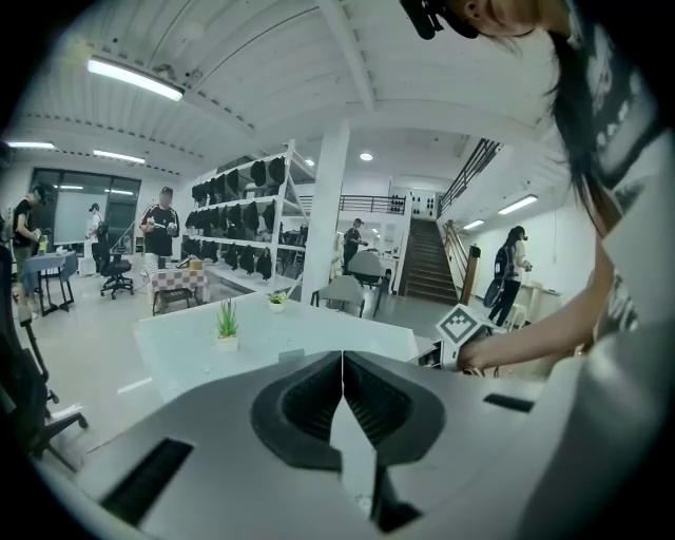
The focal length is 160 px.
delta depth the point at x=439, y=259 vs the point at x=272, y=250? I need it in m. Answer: Along the optical axis, the point at x=439, y=259 is offset behind the point at x=272, y=250 by 2.44 m.
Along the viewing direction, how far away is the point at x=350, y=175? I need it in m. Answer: The distance between the lens and the point at x=350, y=175 is 6.31 m.
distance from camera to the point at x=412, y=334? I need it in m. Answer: The camera is separated from the point at x=412, y=334 by 0.56 m.
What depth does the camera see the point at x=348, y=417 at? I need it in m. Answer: The point at x=348, y=417 has a depth from the camera of 0.22 m.
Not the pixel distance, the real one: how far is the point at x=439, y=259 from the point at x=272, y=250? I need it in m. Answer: The segment joining the point at x=439, y=259 and the point at x=272, y=250 has a length of 4.01 m.
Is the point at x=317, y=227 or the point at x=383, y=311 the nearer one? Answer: Of the point at x=317, y=227 and the point at x=383, y=311, the lower depth value goes to the point at x=317, y=227.
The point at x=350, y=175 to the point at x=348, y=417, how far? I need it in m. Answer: distance from the point at x=350, y=175 to the point at x=348, y=417 is roughly 7.51 m
